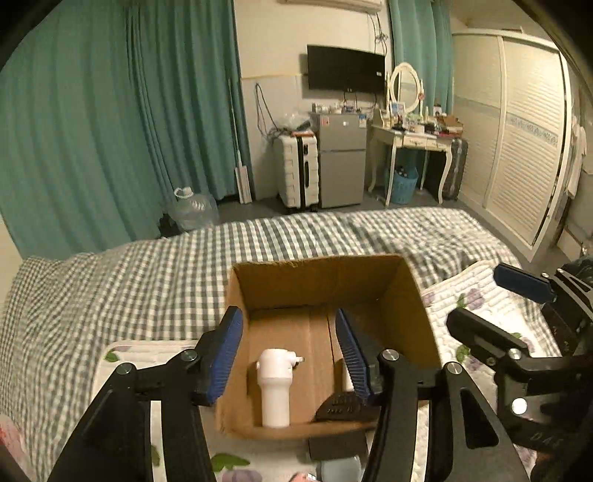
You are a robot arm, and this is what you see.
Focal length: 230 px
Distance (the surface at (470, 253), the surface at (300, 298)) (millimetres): 350
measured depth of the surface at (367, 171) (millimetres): 2029
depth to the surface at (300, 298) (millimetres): 319
